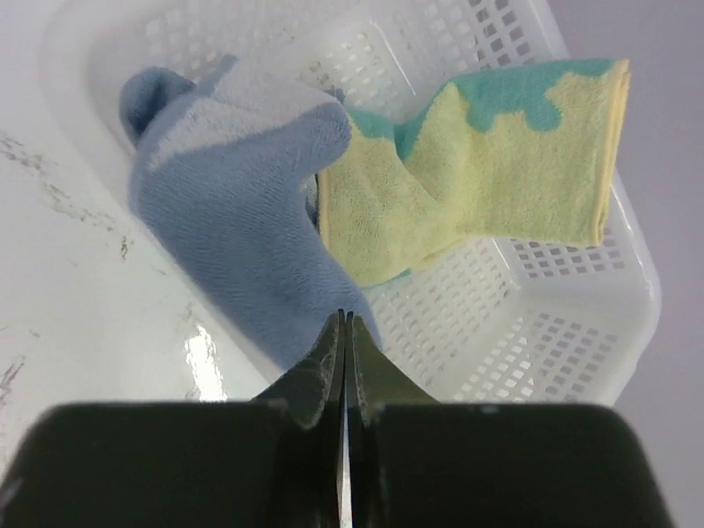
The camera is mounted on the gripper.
### Now determine: the spot at pixel (562, 329) or the spot at pixel (109, 384), which is farther from the camera?
the spot at pixel (562, 329)

### Report the depth value at the spot at pixel (651, 272).
32.0 cm

### Say which is nearer to the lens: the spot at pixel (598, 112) or the spot at pixel (635, 392).
the spot at pixel (598, 112)

### Would you say the spot at pixel (514, 166) is behind the spot at pixel (193, 101), depth-wise, from the camera's view? True or false?
true

### Report the point-to-point distance between the spot at pixel (635, 392) and the spot at pixel (109, 384).
43.8 cm

